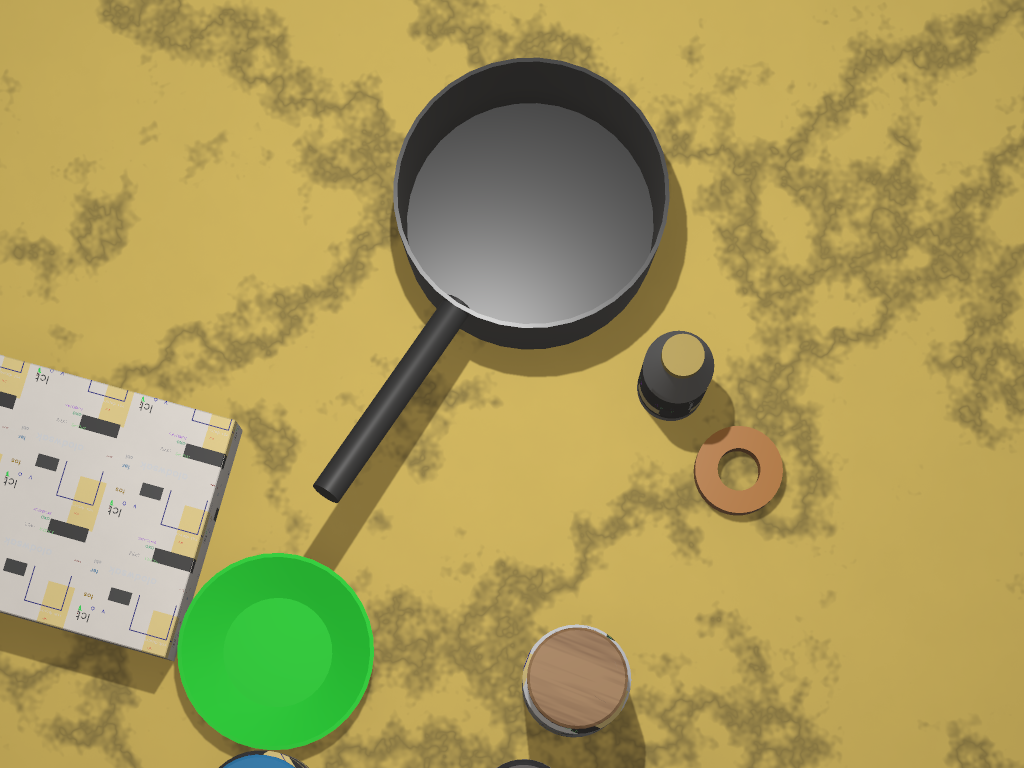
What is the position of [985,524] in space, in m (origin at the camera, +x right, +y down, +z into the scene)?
(0.356, 0.106, 2.114)

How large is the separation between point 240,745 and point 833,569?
0.46m

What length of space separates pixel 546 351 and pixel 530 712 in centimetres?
27.5

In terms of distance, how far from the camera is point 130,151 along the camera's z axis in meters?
2.16

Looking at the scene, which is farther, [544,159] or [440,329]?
[544,159]

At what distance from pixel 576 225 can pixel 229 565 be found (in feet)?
1.21

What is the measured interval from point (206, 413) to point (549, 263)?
0.940ft

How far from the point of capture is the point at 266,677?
2093 mm

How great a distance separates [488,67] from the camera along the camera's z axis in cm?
204.8

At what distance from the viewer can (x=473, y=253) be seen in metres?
2.14

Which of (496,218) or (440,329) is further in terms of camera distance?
(496,218)

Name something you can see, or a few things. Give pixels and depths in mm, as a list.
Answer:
- plate (275, 651): 2095 mm

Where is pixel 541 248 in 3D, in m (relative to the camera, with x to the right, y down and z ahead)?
(0.022, -0.103, 2.141)

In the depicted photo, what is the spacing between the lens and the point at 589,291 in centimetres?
213.6

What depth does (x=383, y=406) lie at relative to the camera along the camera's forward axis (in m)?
1.99

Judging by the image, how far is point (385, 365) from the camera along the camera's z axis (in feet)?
6.99

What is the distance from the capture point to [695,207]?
2150mm
